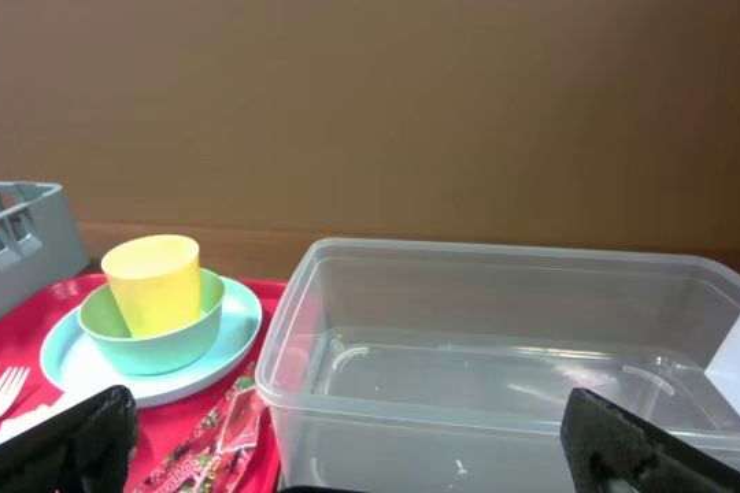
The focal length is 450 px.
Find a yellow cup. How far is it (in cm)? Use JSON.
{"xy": [163, 260], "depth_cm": 37.0}
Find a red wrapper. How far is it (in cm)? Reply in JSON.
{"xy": [203, 467], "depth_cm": 27.6}
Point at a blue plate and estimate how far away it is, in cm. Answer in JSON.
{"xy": [74, 364], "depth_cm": 36.6}
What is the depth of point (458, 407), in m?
0.330
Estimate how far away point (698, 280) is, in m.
0.333
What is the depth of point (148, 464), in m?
0.282
